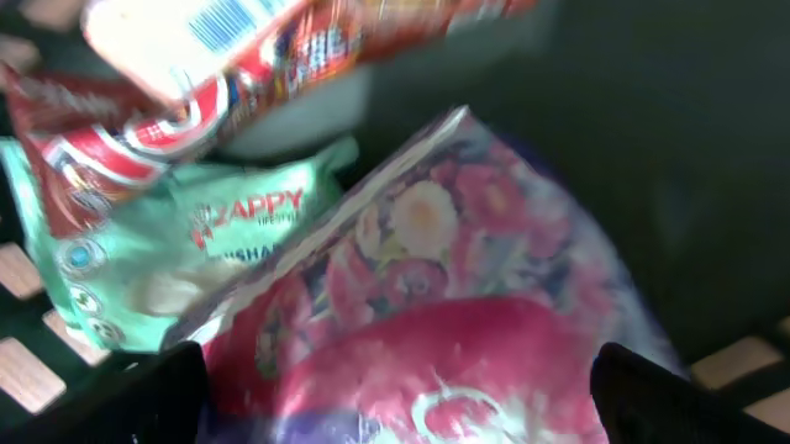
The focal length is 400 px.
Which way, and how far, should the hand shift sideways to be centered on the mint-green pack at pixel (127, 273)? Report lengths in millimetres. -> 89 mm left.
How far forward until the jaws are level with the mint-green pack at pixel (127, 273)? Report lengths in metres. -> 0.041 m.
